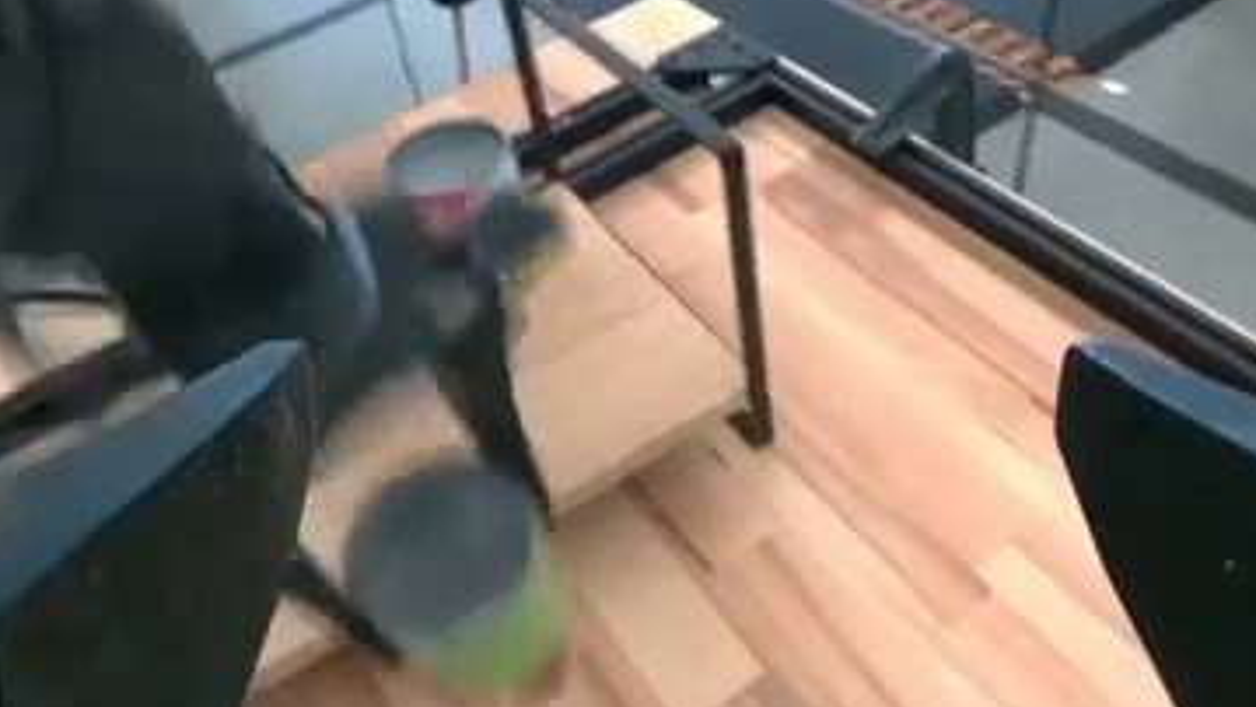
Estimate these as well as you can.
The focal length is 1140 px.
A gripper closing on the green-labelled can needs an opening of about 0.057 m.
The green-labelled can has a depth from the camera of 0.346 m.
